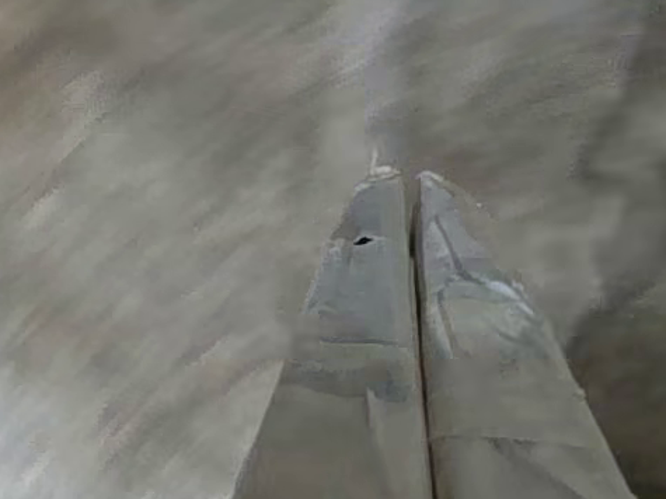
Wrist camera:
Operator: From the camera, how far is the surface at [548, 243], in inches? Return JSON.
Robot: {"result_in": 20.7}
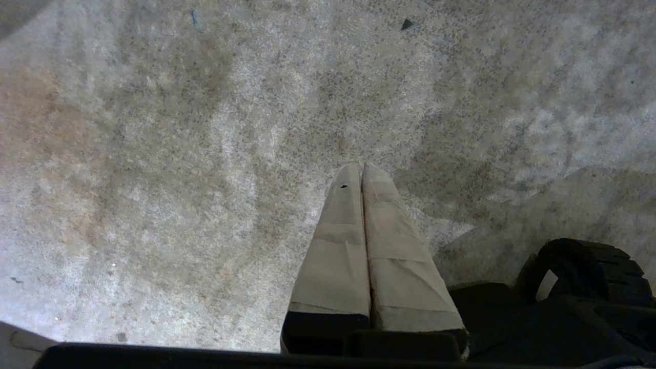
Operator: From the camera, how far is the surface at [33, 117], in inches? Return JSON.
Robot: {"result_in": 17.6}
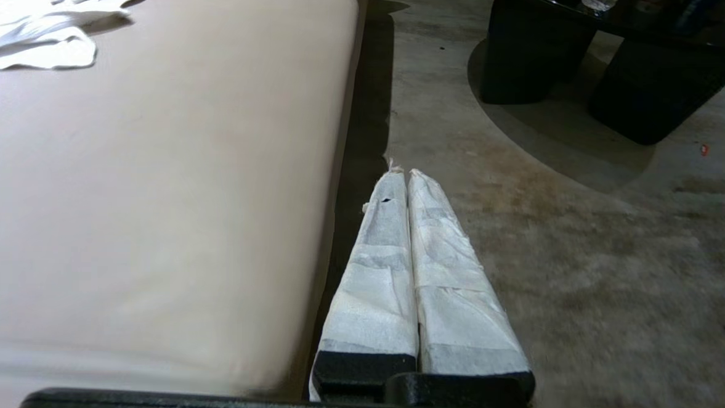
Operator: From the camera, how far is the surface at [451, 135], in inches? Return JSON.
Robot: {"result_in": 45.7}
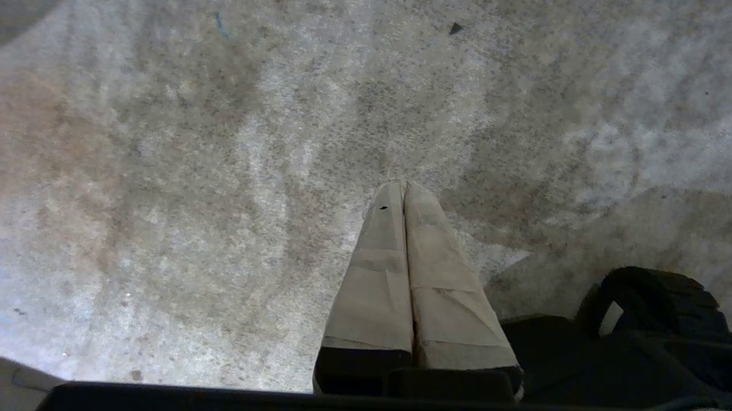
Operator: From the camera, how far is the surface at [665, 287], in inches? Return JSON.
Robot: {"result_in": 15.3}
